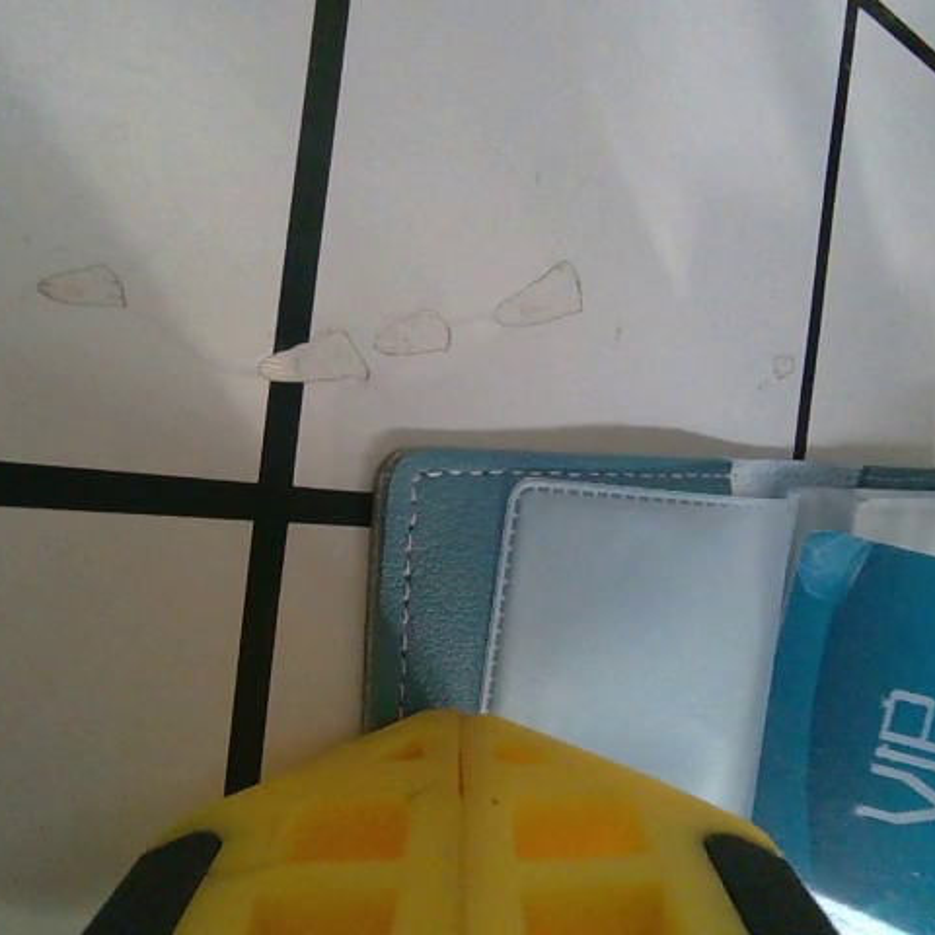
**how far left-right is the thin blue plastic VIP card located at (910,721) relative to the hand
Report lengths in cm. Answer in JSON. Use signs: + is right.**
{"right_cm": 7.2}

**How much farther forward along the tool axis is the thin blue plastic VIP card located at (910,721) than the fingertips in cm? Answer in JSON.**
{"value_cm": 2.1}

